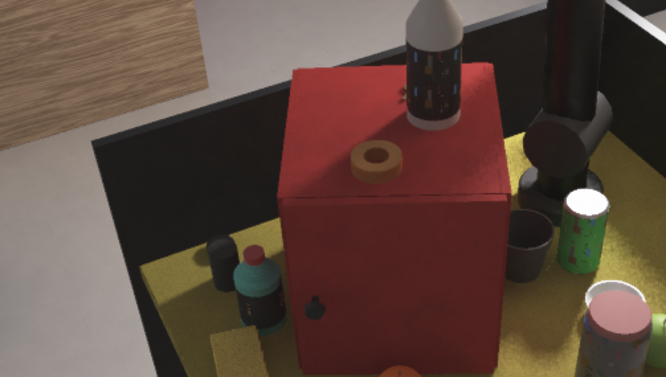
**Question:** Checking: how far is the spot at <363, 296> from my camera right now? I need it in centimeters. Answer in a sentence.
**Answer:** Along the camera's viewing axis, the spot at <363, 296> is 127 cm out.

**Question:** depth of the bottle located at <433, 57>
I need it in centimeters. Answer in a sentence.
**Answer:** The distance from the camera to the bottle located at <433, 57> is 120 cm.

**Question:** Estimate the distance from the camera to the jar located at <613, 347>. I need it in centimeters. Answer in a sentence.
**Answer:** The estimated depth of the jar located at <613, 347> from the camera is 123 cm.

